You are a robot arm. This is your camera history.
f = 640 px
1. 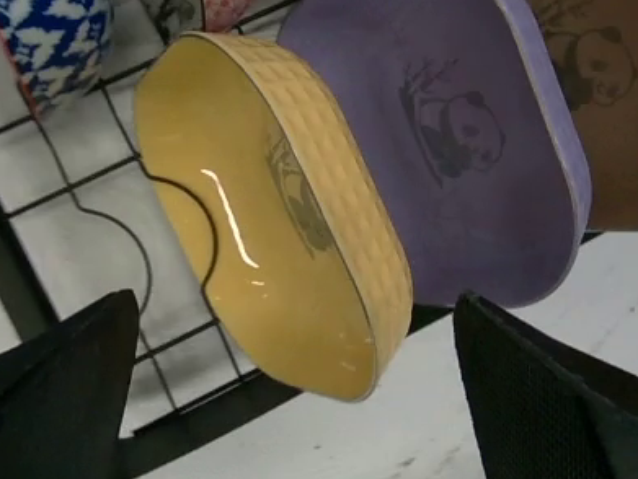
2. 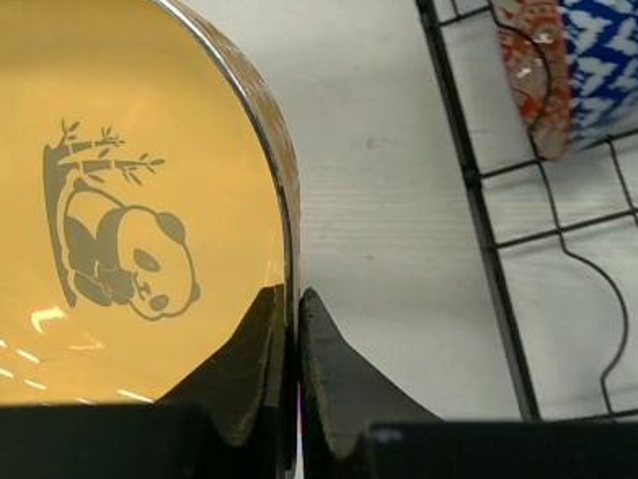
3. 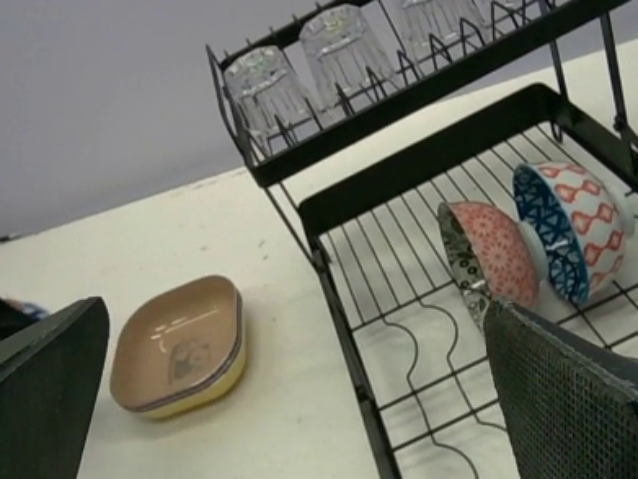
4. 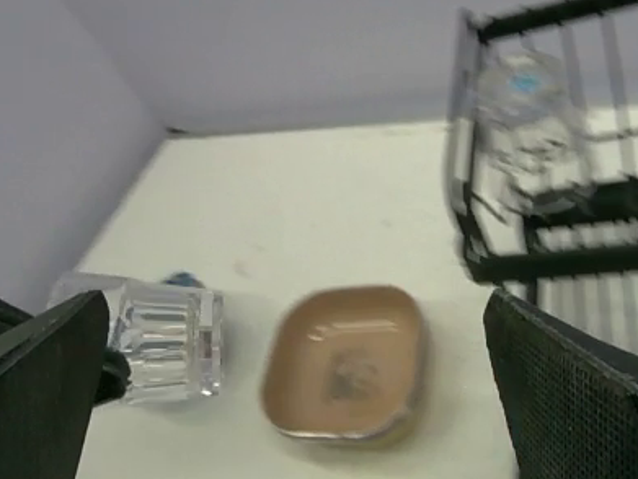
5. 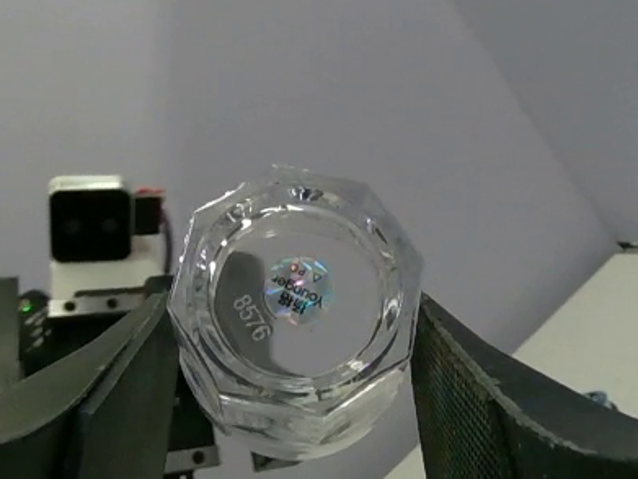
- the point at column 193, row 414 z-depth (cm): 31.3
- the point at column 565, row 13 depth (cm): 78.8
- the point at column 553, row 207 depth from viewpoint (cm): 99.4
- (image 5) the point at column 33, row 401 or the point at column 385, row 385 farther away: point at column 385, row 385
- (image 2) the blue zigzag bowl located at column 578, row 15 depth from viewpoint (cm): 23.7
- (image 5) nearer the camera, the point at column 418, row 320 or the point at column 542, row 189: point at column 418, row 320
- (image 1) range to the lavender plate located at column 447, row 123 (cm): 27.3
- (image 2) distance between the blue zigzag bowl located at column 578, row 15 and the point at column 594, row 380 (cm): 18.1
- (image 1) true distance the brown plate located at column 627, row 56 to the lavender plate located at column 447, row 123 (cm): 7.7
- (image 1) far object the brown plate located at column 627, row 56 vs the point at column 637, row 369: point at column 637, row 369
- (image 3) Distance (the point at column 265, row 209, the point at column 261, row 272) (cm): 11.6
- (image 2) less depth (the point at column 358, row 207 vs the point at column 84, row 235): point at column 84, row 235
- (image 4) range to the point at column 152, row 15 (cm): 86.8
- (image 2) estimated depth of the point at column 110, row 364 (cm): 19.8
